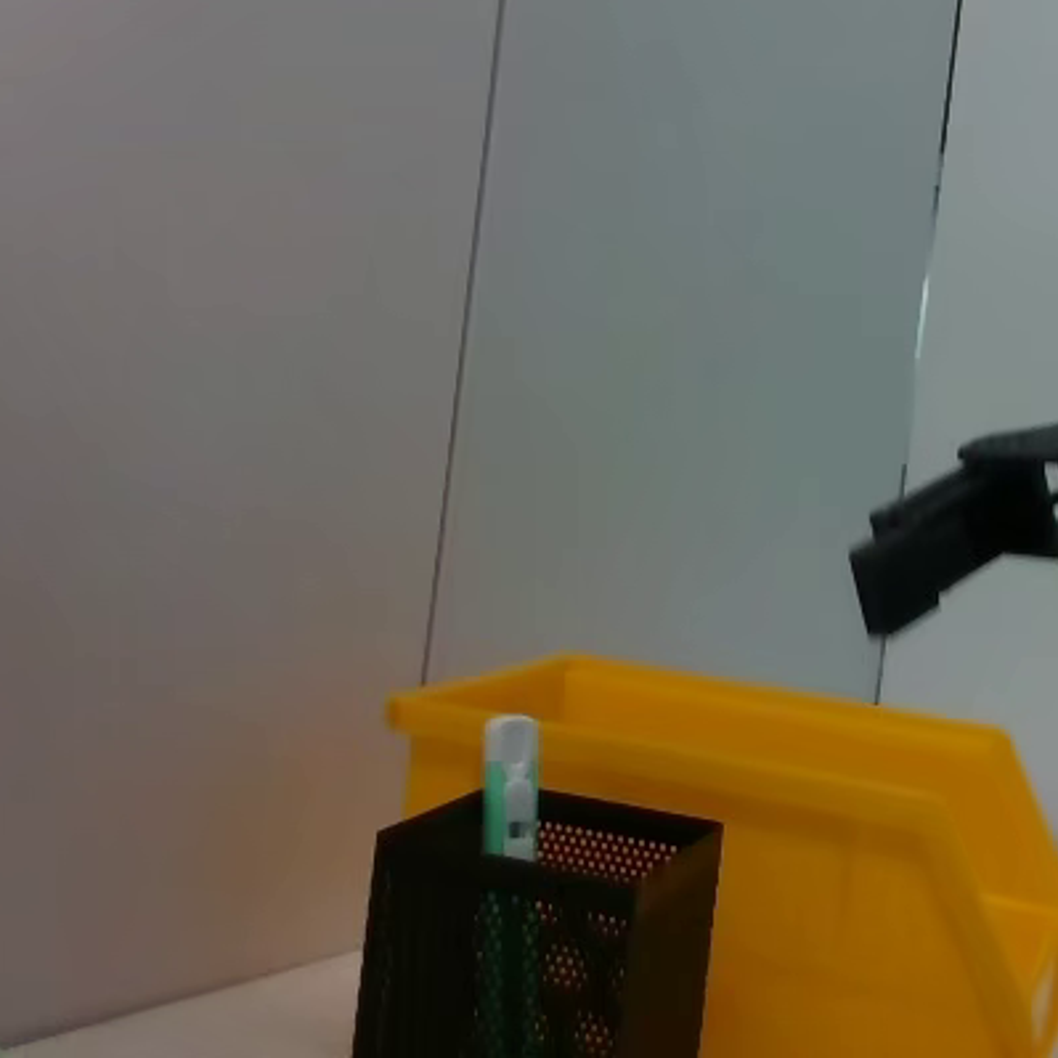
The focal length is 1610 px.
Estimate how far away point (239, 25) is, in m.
0.55
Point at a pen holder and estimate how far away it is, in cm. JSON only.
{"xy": [574, 953], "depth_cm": 39.7}
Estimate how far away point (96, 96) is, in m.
0.51
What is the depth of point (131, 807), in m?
0.55
